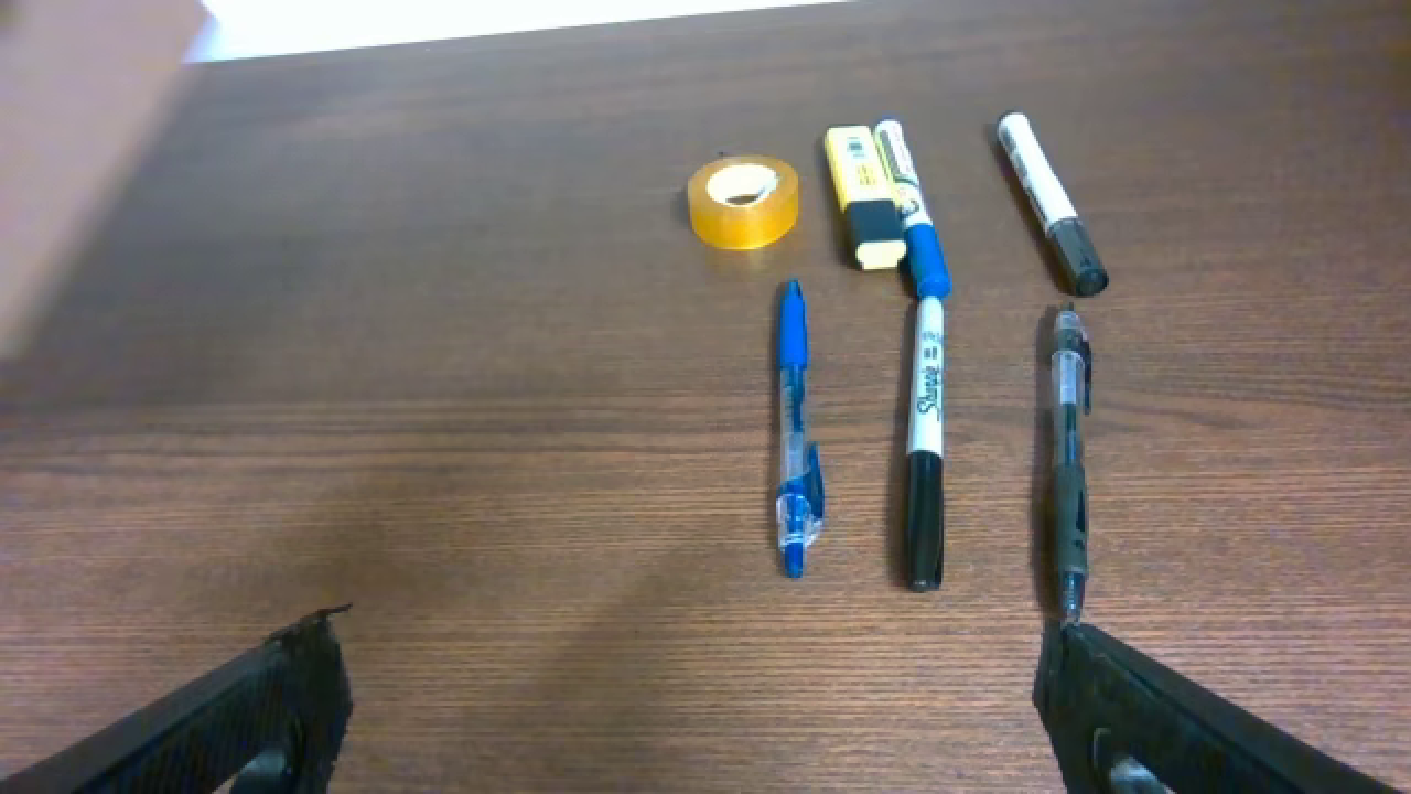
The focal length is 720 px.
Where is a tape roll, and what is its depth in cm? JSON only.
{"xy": [741, 188], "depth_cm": 35.5}
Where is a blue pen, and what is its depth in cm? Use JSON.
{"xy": [801, 481], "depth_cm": 24.8}
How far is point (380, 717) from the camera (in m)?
0.21
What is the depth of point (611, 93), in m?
0.47
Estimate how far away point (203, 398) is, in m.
0.31
